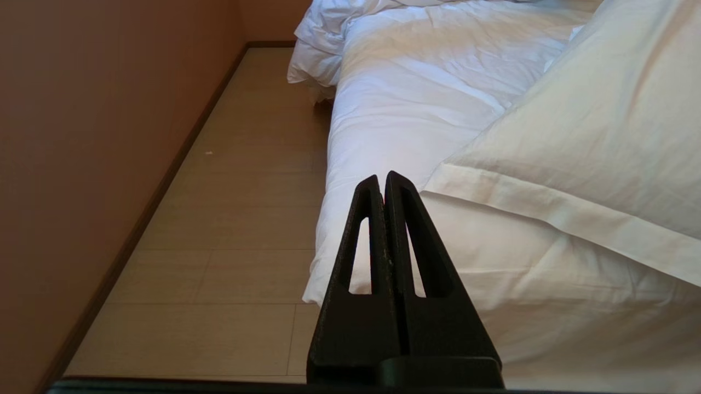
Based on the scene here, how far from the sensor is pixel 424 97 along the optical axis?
0.705m

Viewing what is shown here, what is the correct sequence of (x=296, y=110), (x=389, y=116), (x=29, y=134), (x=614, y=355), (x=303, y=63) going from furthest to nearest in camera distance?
(x=296, y=110), (x=303, y=63), (x=29, y=134), (x=389, y=116), (x=614, y=355)

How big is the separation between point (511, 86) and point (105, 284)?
1268 millimetres

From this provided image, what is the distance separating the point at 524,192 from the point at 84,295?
46.67 inches

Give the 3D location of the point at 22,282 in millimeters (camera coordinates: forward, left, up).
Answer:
(841, 777, -192)

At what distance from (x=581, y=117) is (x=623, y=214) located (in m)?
0.116

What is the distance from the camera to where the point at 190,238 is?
1.257 meters

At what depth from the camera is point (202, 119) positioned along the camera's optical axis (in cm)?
177.9

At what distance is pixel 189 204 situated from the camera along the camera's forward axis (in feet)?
4.510

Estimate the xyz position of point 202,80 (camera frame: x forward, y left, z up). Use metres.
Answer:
(1.797, 0.739, 0.620)

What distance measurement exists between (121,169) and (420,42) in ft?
3.391

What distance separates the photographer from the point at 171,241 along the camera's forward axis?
1.252 meters

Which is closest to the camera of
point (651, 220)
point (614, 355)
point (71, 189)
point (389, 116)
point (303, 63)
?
point (651, 220)

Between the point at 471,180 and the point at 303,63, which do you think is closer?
the point at 471,180

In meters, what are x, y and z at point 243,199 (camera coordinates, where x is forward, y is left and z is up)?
(1.385, 0.407, 0.009)

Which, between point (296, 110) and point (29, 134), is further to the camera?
point (296, 110)

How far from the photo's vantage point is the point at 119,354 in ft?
3.232

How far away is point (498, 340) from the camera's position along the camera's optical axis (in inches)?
19.48

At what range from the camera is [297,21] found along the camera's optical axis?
2449 mm

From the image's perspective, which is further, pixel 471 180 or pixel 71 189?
pixel 71 189

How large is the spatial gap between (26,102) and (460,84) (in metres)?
1.017

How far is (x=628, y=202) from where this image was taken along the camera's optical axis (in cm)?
37.5

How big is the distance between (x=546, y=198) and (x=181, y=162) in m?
1.496
